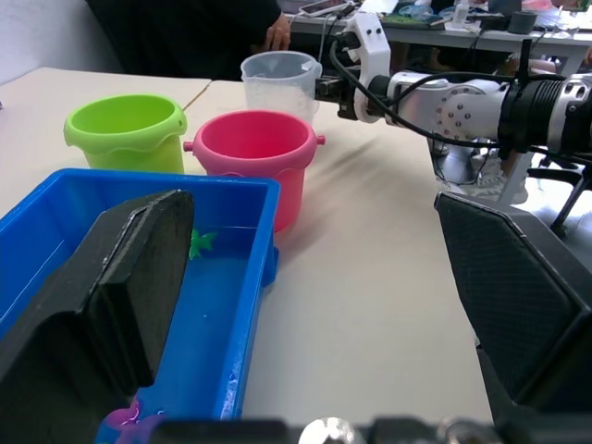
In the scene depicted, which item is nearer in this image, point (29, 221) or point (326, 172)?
point (29, 221)

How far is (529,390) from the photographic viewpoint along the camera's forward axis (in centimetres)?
6.3

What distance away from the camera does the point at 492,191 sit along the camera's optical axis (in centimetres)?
129.4

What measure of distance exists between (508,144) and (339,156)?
0.595 feet

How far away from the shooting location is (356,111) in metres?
0.41

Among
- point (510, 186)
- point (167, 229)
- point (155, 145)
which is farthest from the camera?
point (510, 186)

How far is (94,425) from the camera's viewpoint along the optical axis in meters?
0.06

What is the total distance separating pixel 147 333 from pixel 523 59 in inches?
13.89

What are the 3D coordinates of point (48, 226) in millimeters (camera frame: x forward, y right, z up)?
(276, -189, -5)

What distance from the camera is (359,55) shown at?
0.39m

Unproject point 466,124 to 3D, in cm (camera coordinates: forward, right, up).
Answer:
(33.1, 16.0, 8.8)

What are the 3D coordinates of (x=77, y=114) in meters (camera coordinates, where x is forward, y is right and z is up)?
(0.351, -0.211, 0.103)

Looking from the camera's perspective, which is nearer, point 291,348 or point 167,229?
point 167,229

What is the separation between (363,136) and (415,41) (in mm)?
706

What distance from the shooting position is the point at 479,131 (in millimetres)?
326

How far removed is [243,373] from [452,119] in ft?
0.97

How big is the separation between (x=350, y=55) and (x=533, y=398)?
39.6cm

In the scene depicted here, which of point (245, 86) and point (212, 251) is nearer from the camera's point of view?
point (212, 251)

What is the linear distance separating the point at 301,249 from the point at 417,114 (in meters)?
0.18

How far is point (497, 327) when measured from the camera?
0.07 meters

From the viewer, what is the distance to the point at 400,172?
40.9 centimetres

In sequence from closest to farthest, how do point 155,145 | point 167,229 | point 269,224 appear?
point 167,229, point 269,224, point 155,145

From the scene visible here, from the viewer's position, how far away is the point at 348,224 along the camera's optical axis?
356mm
